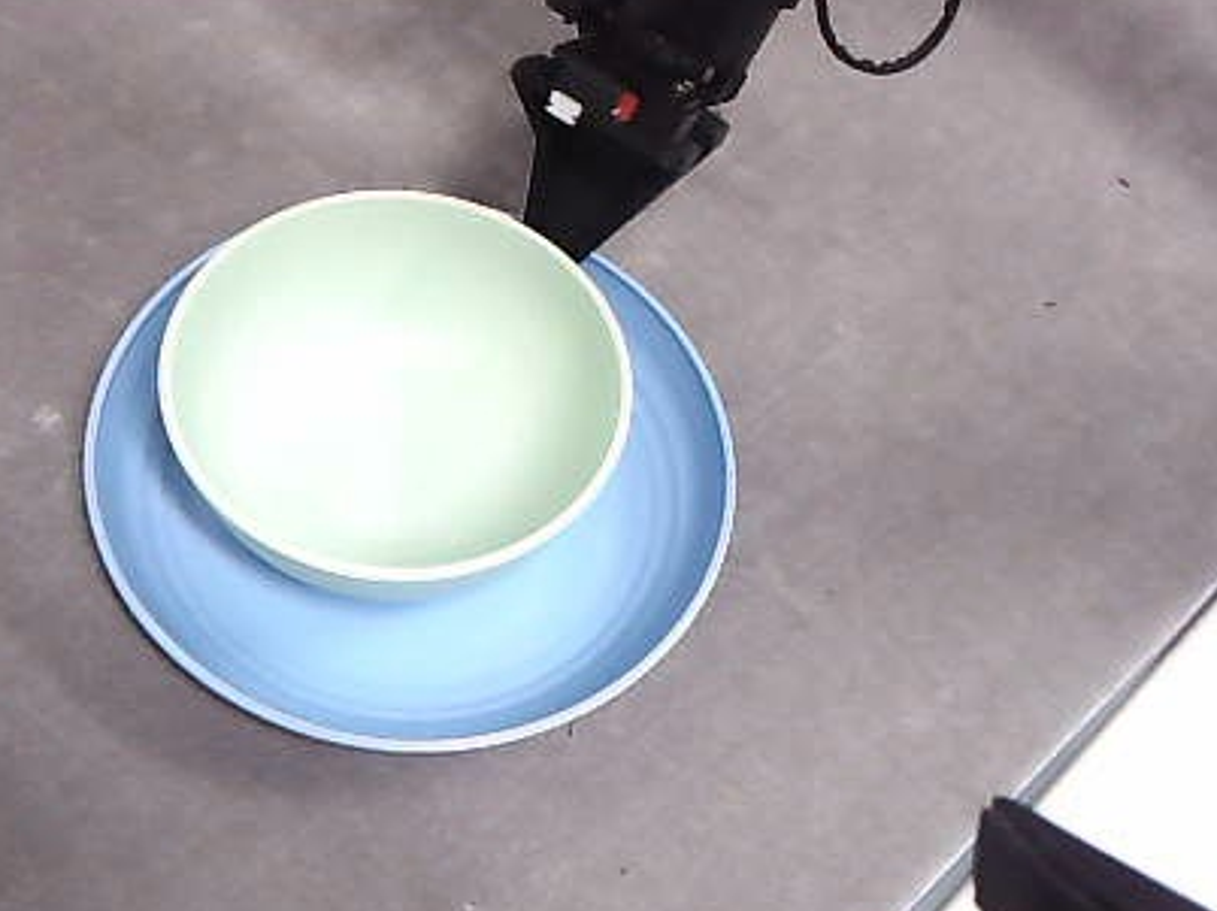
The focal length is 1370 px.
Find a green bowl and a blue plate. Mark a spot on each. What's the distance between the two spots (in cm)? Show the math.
Green bowl: at (395, 379), depth ≈ 45.2 cm
Blue plate: at (507, 658), depth ≈ 40.9 cm
Offset across the image ≈ 9.5 cm
Depth offset = 45.2 - 40.9 = 4.3 cm
Distance = sqrt(offset across the image^2 + depth offset^2) = sqrt(9.5^2 + 4.3^2) = 10.4 cm
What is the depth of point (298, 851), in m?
0.381
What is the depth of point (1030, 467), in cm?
47.2
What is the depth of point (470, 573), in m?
0.392
